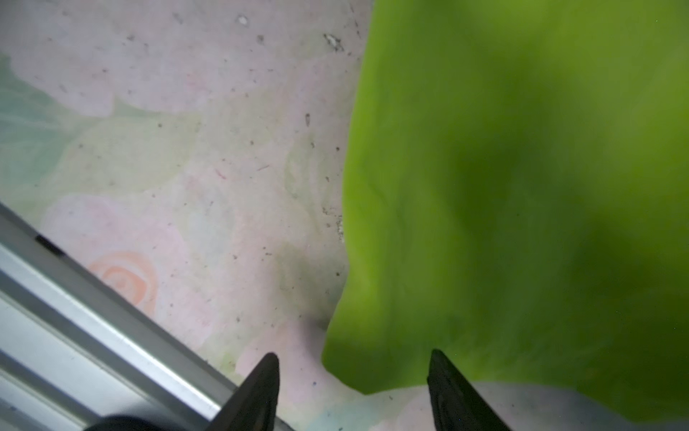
How much distance separates the camera from the surface at [122, 306]? Roughly is fine. Maybe 108 millimeters.
In this photo, does the surface at [617, 144] lie less than 240 millimeters from the point the shot was taken from? Reply YES or NO. YES
What's the depth to the surface at [575, 53]? Roughly is fine. The surface at [575, 53] sits about 102 millimeters away.
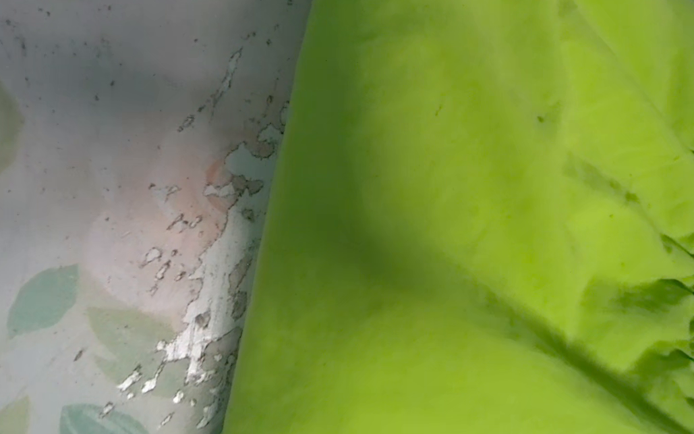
How much distance separates the camera from the surface at [516, 142]? Roughly is fine. Maybe 151 millimeters.
In this photo, does the surface at [1, 362] lie less than 90 millimeters from the point the shot was taken from? Reply YES or NO. NO
What's the depth to the surface at [268, 58]? Roughly is fine. The surface at [268, 58] sits about 170 millimeters away.
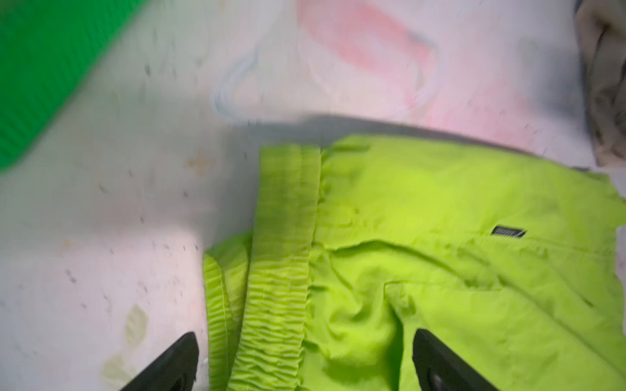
How much distance separates the camera from the surface at [380, 237]? Roughly is fine. Maybe 210 millimeters.
In this photo, does the surface at [99, 319] lie less than 80 millimeters from the point the shot was taken from? Reply YES or NO. NO
What's the depth to the surface at [499, 237]? Roughly is fine. The surface at [499, 237] sits about 249 millimeters away.
